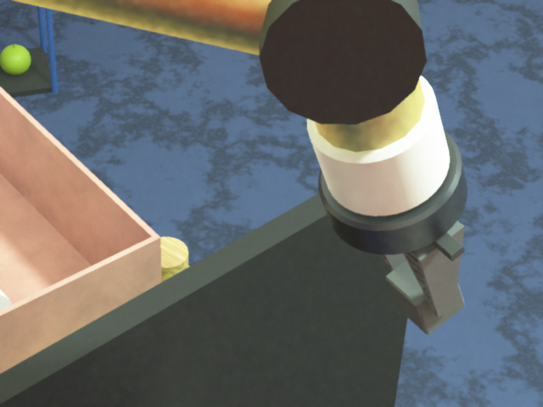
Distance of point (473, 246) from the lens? About 275 cm from the camera.
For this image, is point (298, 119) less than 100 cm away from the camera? no
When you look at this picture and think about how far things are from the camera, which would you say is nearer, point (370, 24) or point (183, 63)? I'd say point (370, 24).
